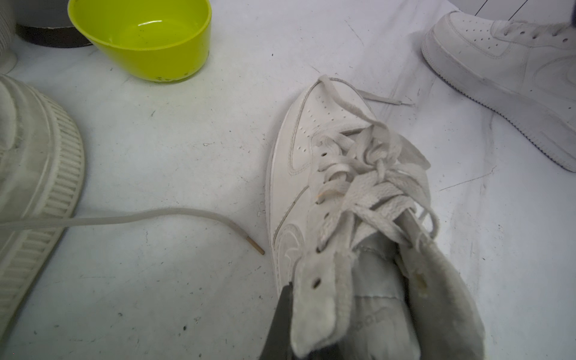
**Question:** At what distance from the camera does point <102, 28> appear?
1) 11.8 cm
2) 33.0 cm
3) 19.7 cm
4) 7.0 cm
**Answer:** 3) 19.7 cm

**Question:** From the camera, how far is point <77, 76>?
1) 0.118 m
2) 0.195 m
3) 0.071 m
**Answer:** 2) 0.195 m

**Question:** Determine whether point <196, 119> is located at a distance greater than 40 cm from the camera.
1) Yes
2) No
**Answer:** 2) No

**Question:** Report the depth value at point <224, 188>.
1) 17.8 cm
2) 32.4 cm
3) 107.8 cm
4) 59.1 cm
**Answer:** 1) 17.8 cm

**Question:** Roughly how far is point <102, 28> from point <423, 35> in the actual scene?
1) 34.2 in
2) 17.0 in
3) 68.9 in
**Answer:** 2) 17.0 in

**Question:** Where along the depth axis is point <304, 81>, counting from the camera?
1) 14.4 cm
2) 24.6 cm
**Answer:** 2) 24.6 cm

